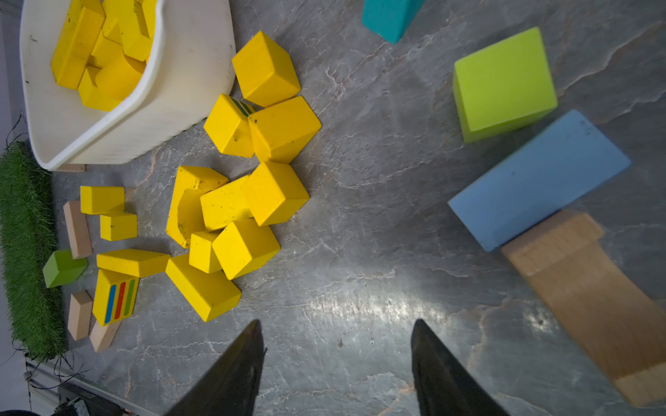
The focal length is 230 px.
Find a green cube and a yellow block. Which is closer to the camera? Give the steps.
Green cube: pixel (63, 269), depth ≈ 32.3 cm
Yellow block: pixel (211, 293), depth ≈ 18.8 cm
Compare the depths: 18.8 < 32.3
Closer: yellow block
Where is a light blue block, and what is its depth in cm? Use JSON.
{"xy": [570, 159], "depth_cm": 9.7}
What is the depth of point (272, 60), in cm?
14.6
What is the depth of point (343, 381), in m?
0.164
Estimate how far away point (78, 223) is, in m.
0.330
